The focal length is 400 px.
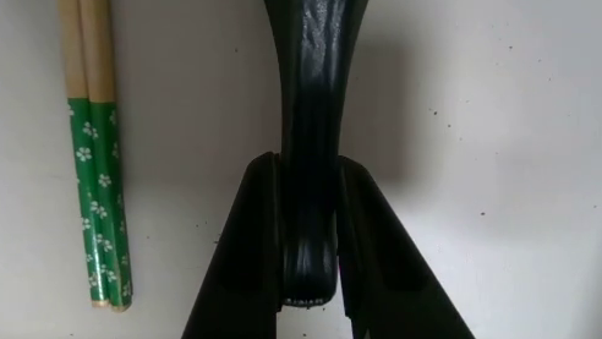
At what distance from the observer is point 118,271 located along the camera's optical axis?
123 mm

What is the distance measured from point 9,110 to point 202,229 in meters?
0.07

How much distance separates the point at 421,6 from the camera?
11.1 cm

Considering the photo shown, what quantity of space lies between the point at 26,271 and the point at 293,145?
0.339 ft

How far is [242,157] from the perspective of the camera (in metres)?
0.12

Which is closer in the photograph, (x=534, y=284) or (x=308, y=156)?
(x=308, y=156)

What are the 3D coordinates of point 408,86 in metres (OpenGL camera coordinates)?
(0.031, 0.024, -0.118)

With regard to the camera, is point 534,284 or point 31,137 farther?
point 534,284

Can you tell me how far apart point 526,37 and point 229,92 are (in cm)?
8.4

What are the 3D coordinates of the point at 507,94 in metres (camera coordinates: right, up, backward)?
(0.060, 0.022, -0.121)

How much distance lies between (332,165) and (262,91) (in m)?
0.03

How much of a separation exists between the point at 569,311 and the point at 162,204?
0.16 metres

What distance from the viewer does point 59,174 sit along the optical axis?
0.387 feet

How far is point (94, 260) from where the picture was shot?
4.70 inches

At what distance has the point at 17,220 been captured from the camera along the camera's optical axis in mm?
122

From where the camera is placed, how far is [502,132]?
126 mm

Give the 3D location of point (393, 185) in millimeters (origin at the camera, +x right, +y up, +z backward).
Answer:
(30, -5, -132)

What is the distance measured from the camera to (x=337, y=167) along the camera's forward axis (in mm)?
113

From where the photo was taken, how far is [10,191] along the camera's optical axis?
0.387 feet

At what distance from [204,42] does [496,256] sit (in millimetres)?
122
